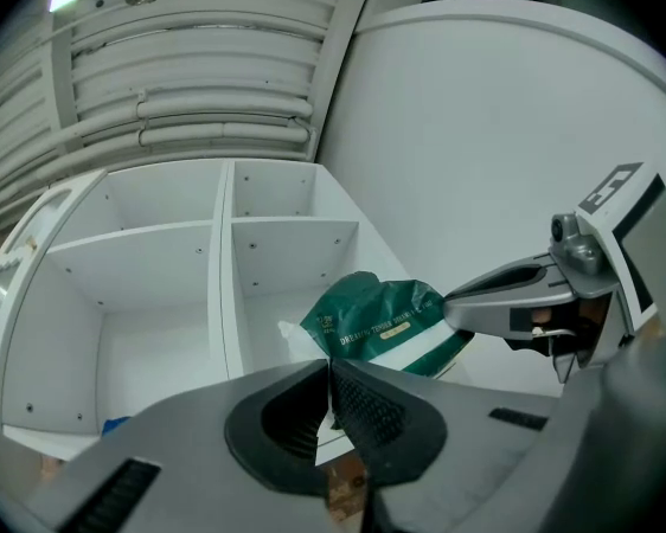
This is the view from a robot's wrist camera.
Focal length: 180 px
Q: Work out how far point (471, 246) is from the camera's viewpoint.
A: ~45.7 cm.
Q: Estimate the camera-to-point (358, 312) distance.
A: ~13.9 cm.
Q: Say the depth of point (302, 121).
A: ~106.1 cm.
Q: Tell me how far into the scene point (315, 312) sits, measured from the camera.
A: ~13.6 cm.
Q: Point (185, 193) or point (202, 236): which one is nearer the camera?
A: Point (202, 236).
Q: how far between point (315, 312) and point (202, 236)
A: ~25.4 cm.
